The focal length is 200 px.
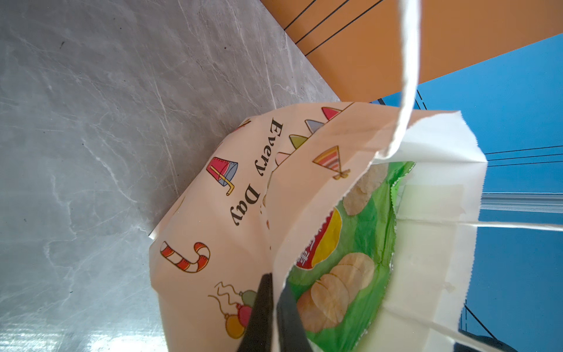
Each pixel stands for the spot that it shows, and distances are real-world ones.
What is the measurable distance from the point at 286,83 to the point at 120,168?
0.32 m

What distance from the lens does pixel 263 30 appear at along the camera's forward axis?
38.5cm

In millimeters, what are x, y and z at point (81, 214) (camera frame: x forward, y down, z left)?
(213, 43, 208)

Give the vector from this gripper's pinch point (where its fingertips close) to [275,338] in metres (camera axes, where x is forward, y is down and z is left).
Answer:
(-0.030, 0.000, -0.001)

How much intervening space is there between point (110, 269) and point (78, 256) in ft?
0.11

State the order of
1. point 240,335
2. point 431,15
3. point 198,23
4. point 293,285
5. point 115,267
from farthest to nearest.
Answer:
1. point 431,15
2. point 198,23
3. point 115,267
4. point 293,285
5. point 240,335

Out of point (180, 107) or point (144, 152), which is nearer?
point (144, 152)

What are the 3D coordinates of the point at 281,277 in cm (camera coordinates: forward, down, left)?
(7.9, 3.9, -0.3)

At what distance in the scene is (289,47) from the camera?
42.6 centimetres

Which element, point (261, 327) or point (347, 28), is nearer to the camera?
point (261, 327)

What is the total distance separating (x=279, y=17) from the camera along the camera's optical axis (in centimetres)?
41.9

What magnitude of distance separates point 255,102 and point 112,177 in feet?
0.78

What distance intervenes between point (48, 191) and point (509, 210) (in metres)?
1.15

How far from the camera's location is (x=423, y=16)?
342mm

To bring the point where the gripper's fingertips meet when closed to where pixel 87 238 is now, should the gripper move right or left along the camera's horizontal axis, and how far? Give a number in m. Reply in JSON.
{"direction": "left", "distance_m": 0.203}

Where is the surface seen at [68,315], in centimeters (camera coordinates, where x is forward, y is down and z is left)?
(20.2, 13.7, 21.1)

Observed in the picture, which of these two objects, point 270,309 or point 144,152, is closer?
point 270,309

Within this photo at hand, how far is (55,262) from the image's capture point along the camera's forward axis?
0.653 feet

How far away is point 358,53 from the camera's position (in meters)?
0.43

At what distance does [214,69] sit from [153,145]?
14.8cm

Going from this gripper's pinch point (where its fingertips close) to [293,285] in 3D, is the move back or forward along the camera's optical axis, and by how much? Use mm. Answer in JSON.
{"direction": "forward", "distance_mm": 81}

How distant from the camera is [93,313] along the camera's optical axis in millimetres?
214

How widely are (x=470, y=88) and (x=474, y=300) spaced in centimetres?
66.1

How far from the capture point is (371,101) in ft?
1.75

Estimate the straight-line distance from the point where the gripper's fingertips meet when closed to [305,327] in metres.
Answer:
0.09

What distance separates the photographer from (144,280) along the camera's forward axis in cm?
24.3

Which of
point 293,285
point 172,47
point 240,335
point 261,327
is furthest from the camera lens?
point 172,47
